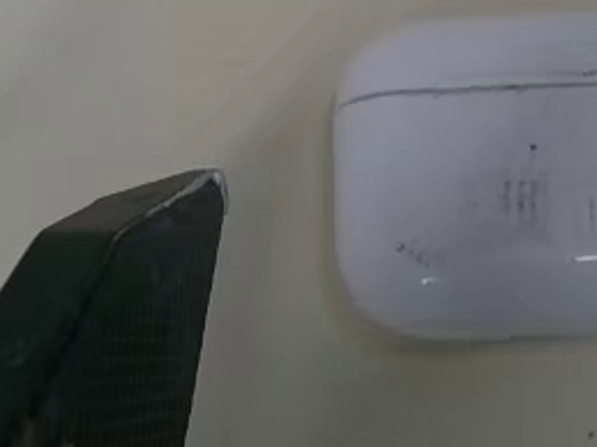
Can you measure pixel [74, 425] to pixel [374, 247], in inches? 2
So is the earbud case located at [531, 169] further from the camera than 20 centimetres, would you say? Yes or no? No
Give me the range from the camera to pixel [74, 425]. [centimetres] 7
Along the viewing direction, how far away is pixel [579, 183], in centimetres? 10
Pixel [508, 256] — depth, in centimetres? 10
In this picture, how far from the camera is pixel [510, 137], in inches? 4
